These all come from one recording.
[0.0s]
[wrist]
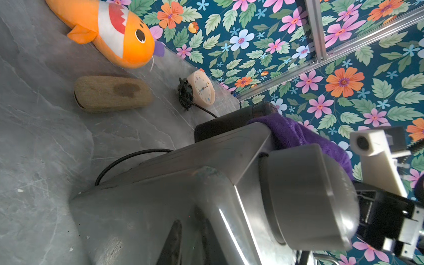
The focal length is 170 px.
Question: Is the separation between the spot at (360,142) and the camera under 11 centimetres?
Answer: No.

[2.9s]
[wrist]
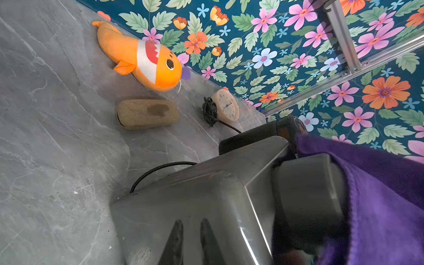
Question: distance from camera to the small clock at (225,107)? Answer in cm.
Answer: Looks like 62.5 centimetres.

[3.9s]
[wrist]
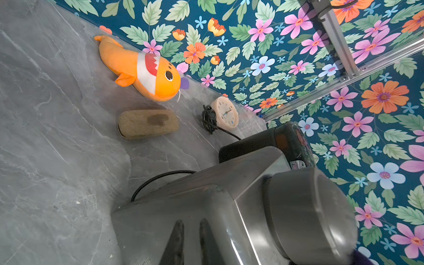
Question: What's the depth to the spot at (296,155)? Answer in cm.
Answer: Roughly 43.2 centimetres from the viewpoint.

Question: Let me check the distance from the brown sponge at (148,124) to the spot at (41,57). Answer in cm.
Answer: That's roughly 23.8 centimetres.

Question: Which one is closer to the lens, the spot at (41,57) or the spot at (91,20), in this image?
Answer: The spot at (41,57) is nearer the lens.

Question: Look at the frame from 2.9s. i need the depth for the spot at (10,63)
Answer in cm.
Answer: It's roughly 24.2 centimetres from the lens.

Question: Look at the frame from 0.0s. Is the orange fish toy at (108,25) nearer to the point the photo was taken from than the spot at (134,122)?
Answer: Yes.

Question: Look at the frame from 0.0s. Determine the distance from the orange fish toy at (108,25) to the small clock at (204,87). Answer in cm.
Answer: Roughly 36.8 centimetres.

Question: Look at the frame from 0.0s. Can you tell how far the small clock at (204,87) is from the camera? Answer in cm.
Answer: Depth: 61.5 centimetres.

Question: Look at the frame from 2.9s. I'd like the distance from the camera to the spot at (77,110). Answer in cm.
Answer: Somewhere near 29.4 centimetres.

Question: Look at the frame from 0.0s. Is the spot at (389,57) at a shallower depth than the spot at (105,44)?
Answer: No.

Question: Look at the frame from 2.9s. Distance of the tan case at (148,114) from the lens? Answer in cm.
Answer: Maybe 36.6 centimetres.

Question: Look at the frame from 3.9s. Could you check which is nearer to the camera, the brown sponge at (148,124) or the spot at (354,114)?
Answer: Going with the brown sponge at (148,124).

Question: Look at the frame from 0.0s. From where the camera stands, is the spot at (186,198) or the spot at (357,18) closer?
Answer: It's the spot at (186,198).

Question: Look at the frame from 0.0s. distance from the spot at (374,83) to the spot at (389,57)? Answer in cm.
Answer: I'd say 9.3 centimetres.

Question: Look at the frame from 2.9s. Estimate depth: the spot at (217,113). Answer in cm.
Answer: The camera is 59.7 centimetres from the spot at (217,113).

